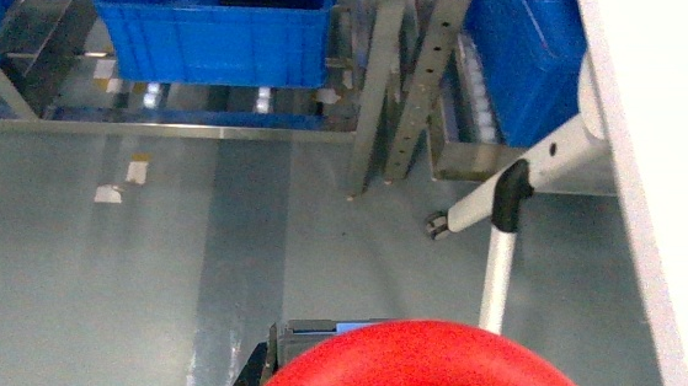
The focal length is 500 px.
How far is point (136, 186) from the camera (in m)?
1.224
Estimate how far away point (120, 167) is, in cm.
124.4
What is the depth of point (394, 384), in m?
0.079
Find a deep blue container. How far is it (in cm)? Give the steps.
Location: (257, 35)
Edge pixels: (101, 16), (329, 16)
Span in pixels = 329 − 101 = 228 px
Physical span ≈ 40.8 cm
Distance from the camera = focal length × physical span / span in pixels = 500 × 40.8 / 228 = 89.5 cm
